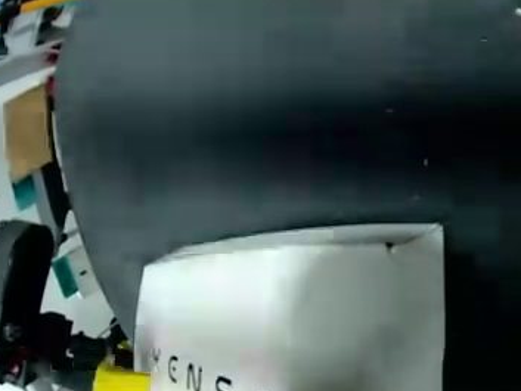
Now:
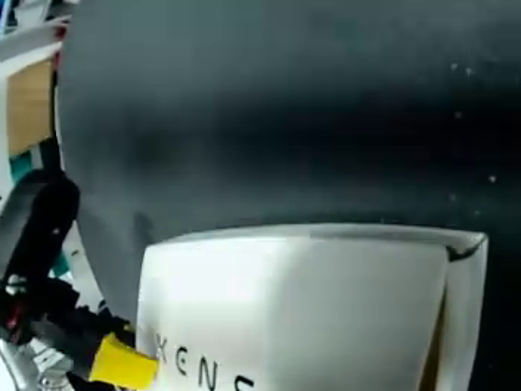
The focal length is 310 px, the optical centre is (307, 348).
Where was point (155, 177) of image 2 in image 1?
[153, 196]
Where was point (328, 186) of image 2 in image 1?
[303, 195]
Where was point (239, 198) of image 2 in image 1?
[228, 211]
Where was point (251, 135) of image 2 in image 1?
[233, 152]
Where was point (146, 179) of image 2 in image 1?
[145, 198]
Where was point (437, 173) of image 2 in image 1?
[397, 172]
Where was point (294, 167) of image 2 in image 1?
[272, 179]
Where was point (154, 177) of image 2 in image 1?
[151, 196]
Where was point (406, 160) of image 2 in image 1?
[368, 163]
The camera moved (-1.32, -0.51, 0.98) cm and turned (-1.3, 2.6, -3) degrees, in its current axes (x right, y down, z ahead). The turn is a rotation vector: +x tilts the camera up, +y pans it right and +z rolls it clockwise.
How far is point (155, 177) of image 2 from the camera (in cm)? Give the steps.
Match in image 1: (153, 196)
Lens distortion: too large to triangulate
Depth ≈ 20.7 cm
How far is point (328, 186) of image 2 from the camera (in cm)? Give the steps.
Match in image 1: (303, 195)
Lens distortion: too large to triangulate
Depth ≈ 12.3 cm
